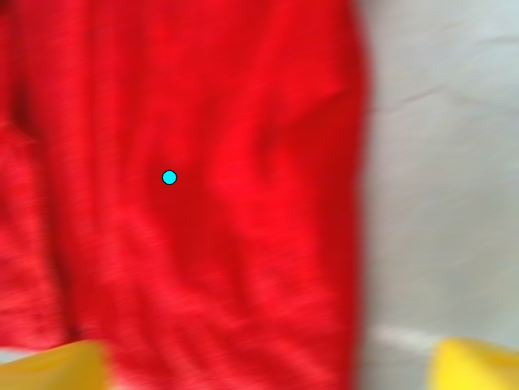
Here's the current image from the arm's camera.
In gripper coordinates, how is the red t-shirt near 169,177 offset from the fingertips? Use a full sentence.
Using the gripper's own axes, the move from the fingertips to the red t-shirt near 169,177 is 38 mm to the left, 6 mm up and 86 mm forward.
